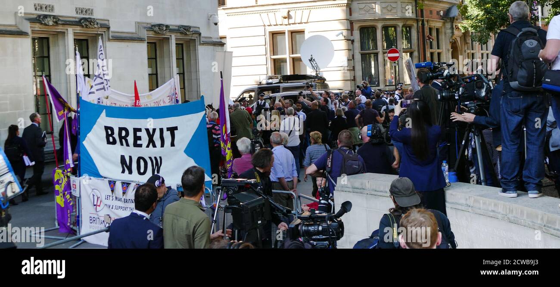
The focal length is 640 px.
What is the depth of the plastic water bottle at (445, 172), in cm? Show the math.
Edge pixels: (445, 160), (447, 183)
Physical size ≈ 24.4 cm
Apparent size = √((447 − 445)² + (183 − 160)²) = 23 px
Depth = focal length × physical size / apparent size = 640 × 24.4 / 23 = 679.0 cm
